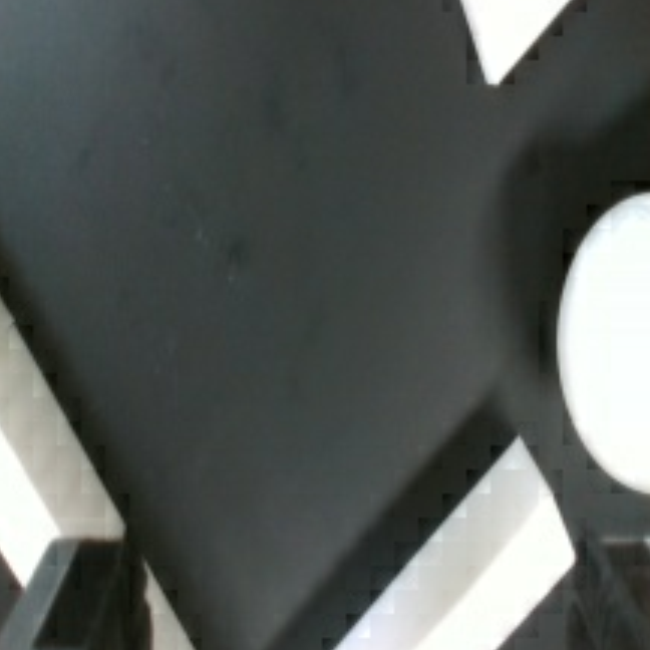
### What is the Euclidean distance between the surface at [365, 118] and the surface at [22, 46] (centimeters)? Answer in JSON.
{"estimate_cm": 12.9}

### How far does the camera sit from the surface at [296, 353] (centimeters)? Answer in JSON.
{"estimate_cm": 20.1}

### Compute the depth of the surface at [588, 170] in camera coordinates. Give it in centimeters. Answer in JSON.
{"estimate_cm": 19.2}

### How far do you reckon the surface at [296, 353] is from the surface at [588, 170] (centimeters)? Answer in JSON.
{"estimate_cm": 12.6}

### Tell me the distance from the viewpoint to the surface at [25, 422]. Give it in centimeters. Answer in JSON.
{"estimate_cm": 18.8}

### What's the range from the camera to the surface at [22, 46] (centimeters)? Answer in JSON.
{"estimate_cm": 17.6}

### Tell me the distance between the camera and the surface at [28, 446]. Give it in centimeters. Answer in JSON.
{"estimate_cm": 18.7}

